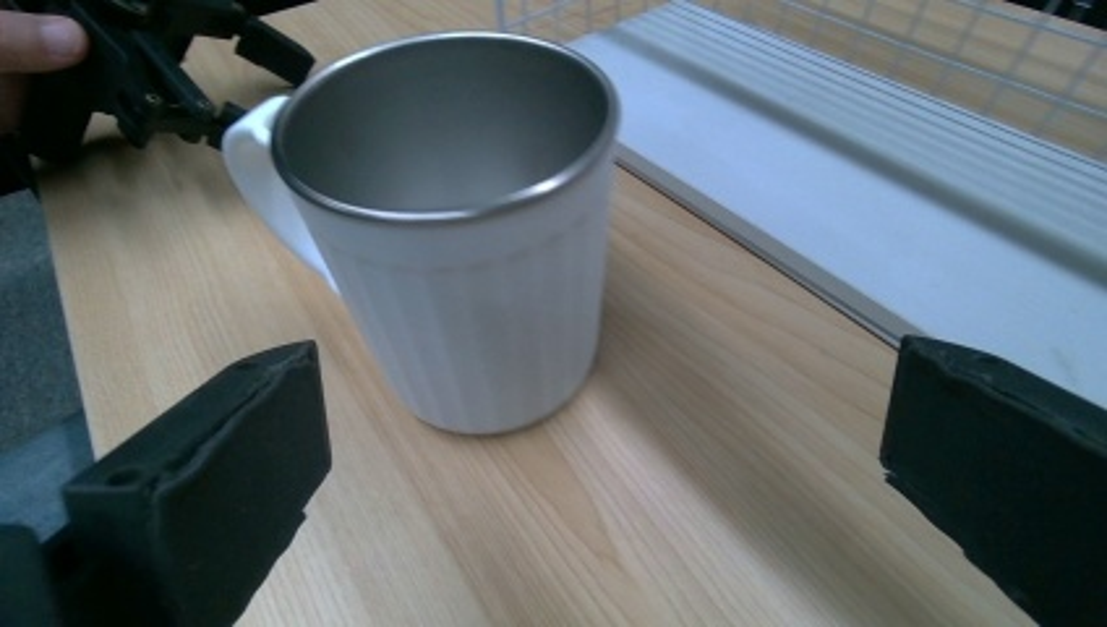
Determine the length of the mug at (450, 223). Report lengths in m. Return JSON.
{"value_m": 0.119}

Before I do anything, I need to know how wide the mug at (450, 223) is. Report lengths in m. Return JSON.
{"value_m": 0.074}

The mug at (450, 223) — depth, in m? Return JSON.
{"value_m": 0.118}

